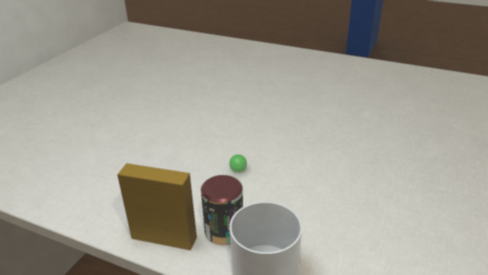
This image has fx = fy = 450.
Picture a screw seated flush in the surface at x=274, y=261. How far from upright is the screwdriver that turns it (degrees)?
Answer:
90 degrees
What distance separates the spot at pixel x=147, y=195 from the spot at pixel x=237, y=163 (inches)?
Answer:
10 in
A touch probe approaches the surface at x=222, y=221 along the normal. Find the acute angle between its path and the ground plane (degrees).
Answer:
0 degrees
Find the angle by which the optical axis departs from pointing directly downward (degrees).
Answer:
56 degrees
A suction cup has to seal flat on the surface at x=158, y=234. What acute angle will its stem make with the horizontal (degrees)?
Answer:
0 degrees
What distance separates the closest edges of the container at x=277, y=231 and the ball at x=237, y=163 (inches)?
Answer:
8 in
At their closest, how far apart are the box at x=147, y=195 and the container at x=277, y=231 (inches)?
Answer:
3 in
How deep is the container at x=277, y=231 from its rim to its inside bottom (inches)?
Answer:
4 in
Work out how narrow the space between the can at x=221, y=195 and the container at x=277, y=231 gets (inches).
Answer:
1 in
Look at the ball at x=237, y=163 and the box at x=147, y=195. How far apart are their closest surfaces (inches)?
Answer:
8 in
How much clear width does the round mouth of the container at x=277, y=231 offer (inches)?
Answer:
4 in
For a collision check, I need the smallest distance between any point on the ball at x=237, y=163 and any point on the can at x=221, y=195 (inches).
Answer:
5 in
